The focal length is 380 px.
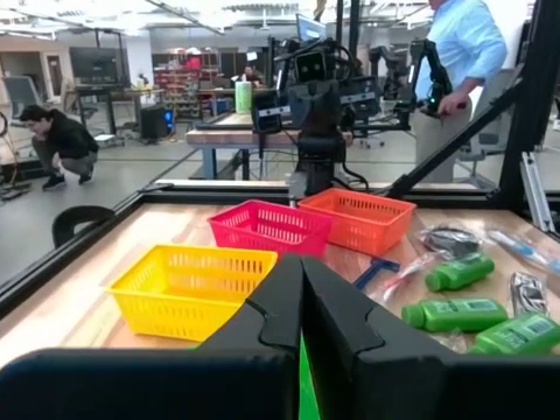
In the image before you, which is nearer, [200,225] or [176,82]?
[200,225]

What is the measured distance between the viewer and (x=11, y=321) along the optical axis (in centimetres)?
39.4

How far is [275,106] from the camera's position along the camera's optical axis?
592 millimetres

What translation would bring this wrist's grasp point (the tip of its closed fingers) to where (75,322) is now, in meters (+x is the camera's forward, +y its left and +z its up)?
(0.286, 0.226, -0.101)

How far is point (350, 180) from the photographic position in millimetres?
822

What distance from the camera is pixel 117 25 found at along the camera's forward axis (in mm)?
4057

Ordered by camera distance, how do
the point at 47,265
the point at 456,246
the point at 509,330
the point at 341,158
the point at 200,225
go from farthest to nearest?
the point at 341,158 → the point at 200,225 → the point at 456,246 → the point at 47,265 → the point at 509,330

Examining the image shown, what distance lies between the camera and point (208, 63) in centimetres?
424.9

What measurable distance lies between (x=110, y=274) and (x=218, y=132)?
1306mm

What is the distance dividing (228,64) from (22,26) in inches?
84.74

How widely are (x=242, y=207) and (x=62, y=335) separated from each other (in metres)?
0.30

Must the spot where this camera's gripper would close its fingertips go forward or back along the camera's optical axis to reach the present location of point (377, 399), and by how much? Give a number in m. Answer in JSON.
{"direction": "back", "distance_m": 0.058}

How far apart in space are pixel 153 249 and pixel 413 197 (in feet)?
1.69

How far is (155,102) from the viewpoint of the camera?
4288 mm

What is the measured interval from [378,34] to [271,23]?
1270 mm

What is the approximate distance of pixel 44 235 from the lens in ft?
8.26

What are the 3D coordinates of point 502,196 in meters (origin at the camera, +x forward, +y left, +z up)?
(0.722, -0.416, 0.025)

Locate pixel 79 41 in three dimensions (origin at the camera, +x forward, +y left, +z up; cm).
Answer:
(406.6, 220.4, 185.8)

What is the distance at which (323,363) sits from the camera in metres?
0.08

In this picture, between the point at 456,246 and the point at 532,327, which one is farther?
the point at 456,246

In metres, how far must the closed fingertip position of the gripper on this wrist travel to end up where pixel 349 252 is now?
0.46

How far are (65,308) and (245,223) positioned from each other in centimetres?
27.0

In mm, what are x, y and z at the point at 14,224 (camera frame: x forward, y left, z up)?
(2689, 1955, -107)

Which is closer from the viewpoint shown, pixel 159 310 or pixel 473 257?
pixel 159 310

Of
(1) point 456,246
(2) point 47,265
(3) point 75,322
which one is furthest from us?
(1) point 456,246

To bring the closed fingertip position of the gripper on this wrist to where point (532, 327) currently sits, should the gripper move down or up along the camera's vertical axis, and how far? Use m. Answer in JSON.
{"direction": "down", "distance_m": 0.088}

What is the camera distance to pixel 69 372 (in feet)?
0.11
